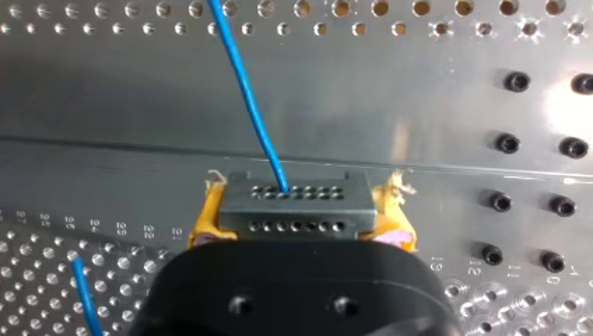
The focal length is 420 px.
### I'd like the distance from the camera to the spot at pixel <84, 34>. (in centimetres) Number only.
25.2

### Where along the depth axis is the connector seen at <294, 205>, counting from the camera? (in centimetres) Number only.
11.4

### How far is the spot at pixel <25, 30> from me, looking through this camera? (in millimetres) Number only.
260

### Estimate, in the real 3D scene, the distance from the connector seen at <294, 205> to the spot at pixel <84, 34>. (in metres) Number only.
0.209

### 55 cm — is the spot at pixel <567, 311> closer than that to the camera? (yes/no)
yes

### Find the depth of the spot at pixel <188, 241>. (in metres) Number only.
0.270

